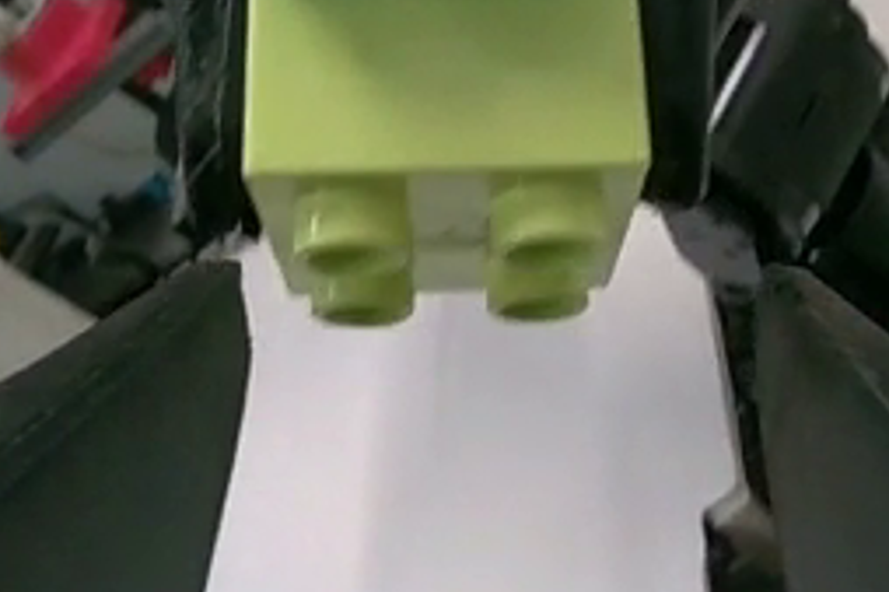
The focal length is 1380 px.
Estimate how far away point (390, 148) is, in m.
0.10
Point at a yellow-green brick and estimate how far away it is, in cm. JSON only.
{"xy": [442, 106], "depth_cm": 10.6}
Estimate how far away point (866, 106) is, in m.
0.44
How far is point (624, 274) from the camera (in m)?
0.64
